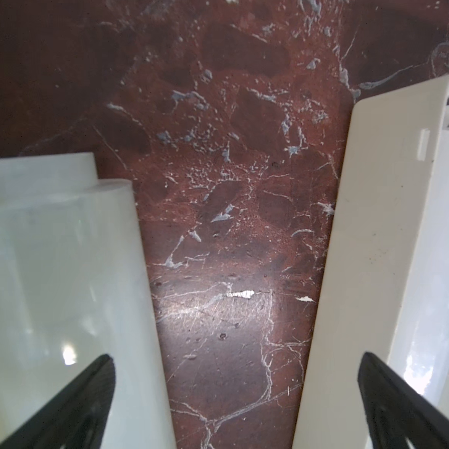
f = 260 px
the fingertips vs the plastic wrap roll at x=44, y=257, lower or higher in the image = Lower
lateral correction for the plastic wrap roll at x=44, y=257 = Left
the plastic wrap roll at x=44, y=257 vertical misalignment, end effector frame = Up by 1.5 inches
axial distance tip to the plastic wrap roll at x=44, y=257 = 0.4 inches
